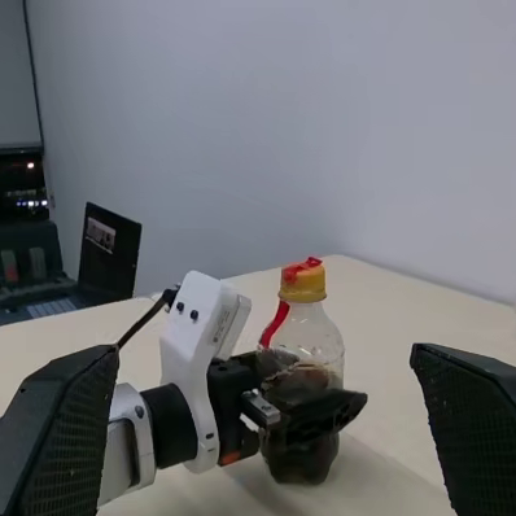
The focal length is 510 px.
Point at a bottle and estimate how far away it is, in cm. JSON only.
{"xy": [302, 344], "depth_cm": 33.4}
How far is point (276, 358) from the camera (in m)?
0.335
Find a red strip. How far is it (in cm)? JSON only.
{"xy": [281, 311], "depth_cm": 34.4}
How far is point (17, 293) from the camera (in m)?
1.060
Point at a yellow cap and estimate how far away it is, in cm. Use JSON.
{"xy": [302, 279], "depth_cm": 33.2}
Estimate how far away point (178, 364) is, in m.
0.304
